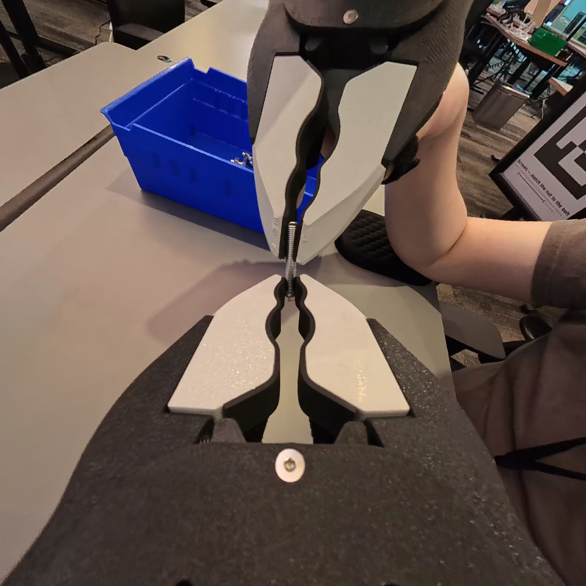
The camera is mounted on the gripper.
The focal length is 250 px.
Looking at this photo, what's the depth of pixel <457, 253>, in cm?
34.6

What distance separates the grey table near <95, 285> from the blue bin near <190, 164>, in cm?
17.5

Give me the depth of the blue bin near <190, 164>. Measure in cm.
29.4

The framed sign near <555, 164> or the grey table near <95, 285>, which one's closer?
grey table

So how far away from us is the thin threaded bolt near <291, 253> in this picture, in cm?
12.2

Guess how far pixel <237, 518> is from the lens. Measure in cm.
4.2

